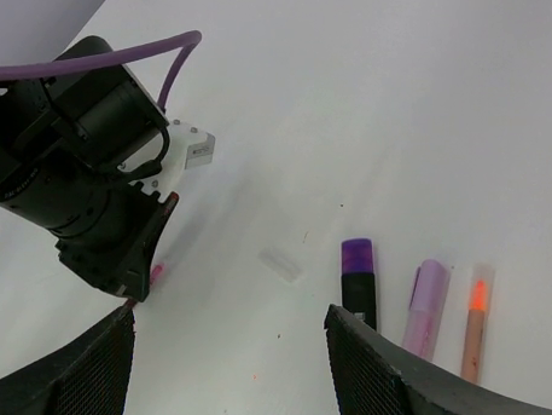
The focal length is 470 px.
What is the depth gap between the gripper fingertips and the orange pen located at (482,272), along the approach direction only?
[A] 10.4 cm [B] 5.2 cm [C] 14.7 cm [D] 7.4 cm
[C]

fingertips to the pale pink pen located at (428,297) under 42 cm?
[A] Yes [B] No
[A]

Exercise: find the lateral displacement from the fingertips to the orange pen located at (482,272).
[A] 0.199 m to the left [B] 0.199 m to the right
[B]

